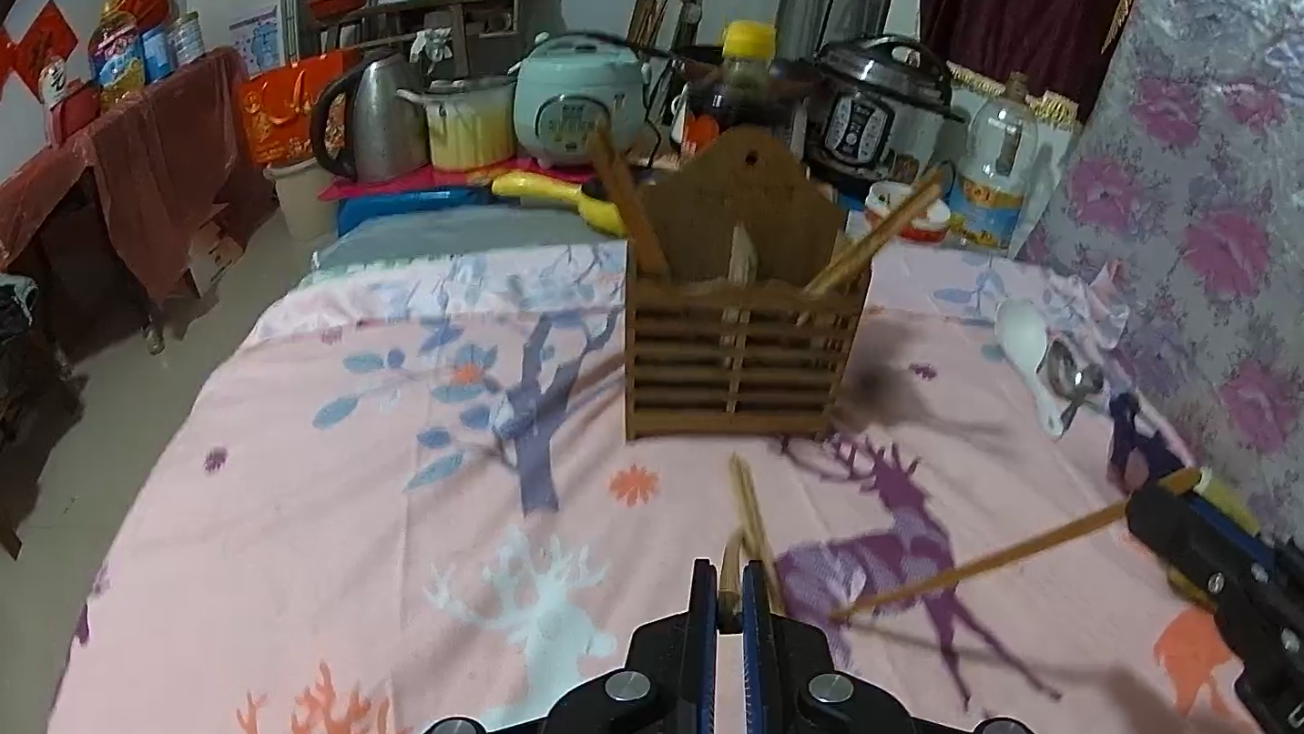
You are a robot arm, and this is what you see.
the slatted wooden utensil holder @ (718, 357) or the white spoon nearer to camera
slatted wooden utensil holder
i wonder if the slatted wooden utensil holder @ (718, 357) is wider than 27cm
No
